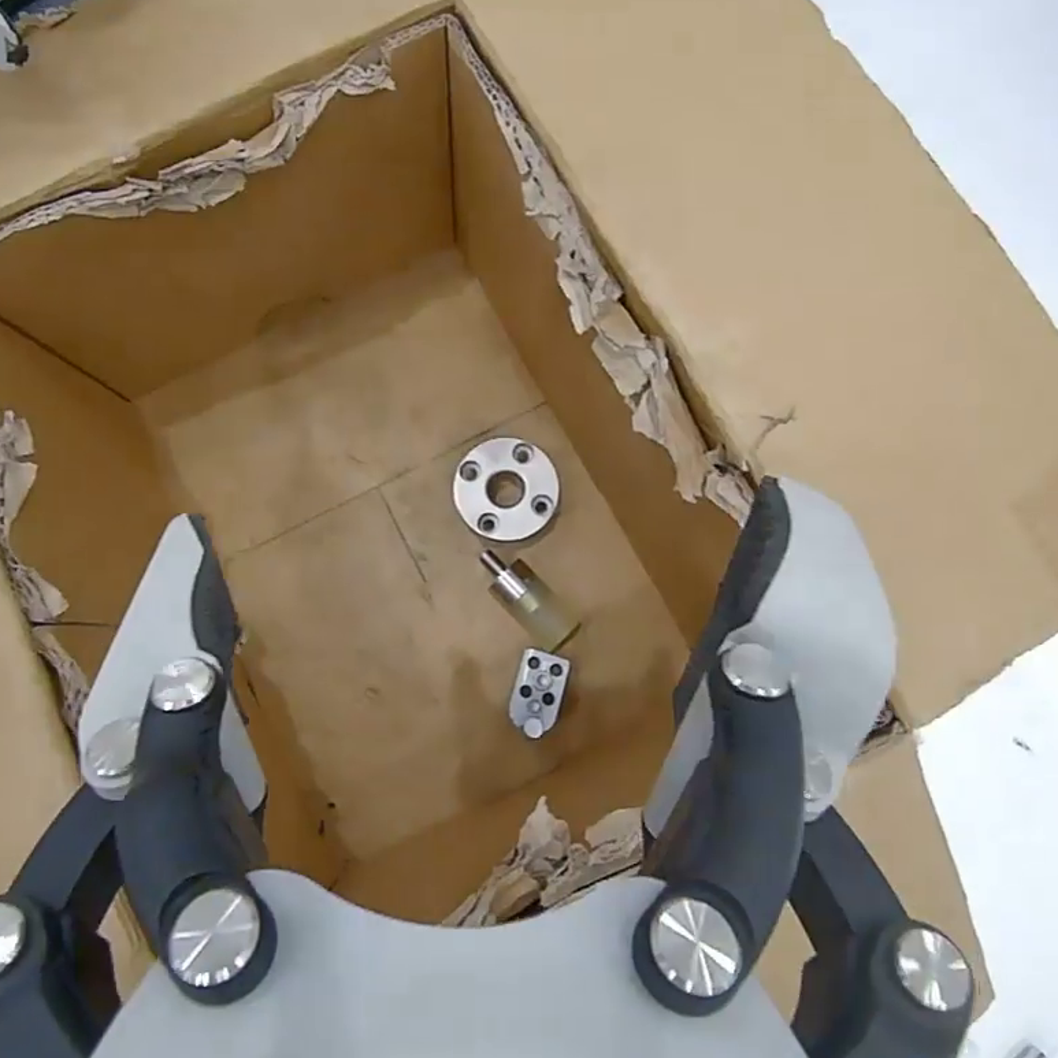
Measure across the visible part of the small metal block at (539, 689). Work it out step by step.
Real span ≈ 4.2 cm
Edges: (526, 737), (549, 654)
Span in the image = √((549 − 526)² + (737 − 654)²) = 86 px
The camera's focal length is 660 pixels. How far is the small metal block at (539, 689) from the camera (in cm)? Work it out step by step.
Depth = focal length × real span / span in the image = 660 × 4.2 / 86 = 32.2 cm
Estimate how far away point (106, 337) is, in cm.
31.8
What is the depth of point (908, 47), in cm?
118.5
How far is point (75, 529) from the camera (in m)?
0.260
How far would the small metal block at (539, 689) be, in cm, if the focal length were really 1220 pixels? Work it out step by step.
Depth = focal length × real span / span in the image = 1220 × 4.2 / 86 = 59.6 cm
